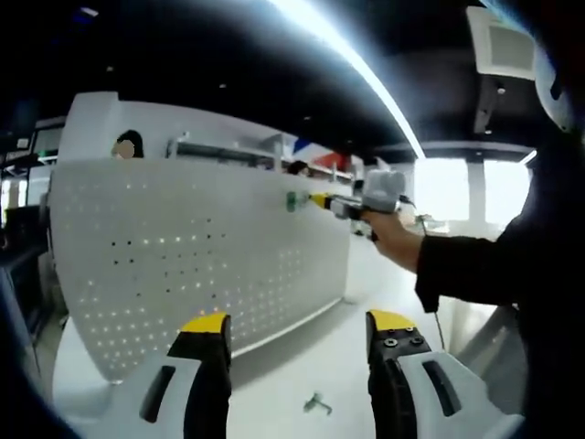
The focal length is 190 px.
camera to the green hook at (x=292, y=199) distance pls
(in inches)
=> That's 16 inches.
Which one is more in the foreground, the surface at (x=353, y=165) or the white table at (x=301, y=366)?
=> The white table at (x=301, y=366) is in front.
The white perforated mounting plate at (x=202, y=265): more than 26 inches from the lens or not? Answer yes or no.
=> no
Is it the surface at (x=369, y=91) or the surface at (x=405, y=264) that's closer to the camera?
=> Should be the surface at (x=405, y=264).
